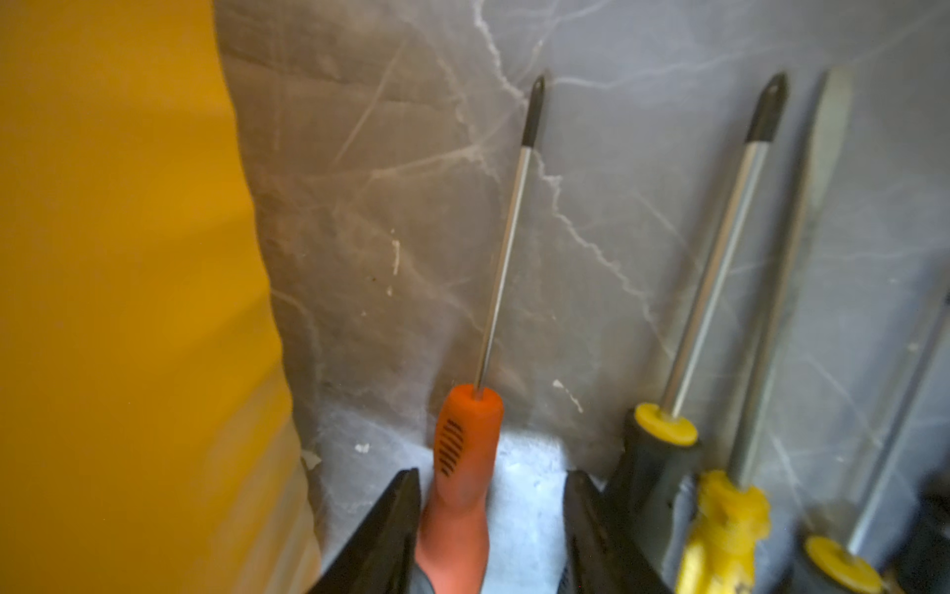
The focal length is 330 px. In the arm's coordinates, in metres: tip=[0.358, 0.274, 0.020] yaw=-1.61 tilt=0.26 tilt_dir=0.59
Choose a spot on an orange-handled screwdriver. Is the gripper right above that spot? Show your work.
Orange-handled screwdriver: pixel (465, 452)
Going straight down, the gripper lands at: (480, 488)
Error right in the picture ≈ -0.004 m
Error up in the picture ≈ 0.014 m
Picture right, in the arm's axes = (cos(yaw), sin(yaw)) = (cos(-1.61), sin(-1.61)) = (-0.039, -0.999)
Picture up, in the arm's axes = (-sin(yaw), cos(yaw)) = (0.999, -0.039)
Move = error right · picture right + error up · picture up = -0.004 · (-0.039, -0.999) + 0.014 · (0.999, -0.039) = (0.014, 0.003) m
Target = tip + move = (0.358, 0.274) + (0.014, 0.003) = (0.372, 0.277) m
Length of the move = √(0.014² + 0.003²) = 0.014 m
Lined up (within 0.02 m)? 0.014 < 0.02, so yes
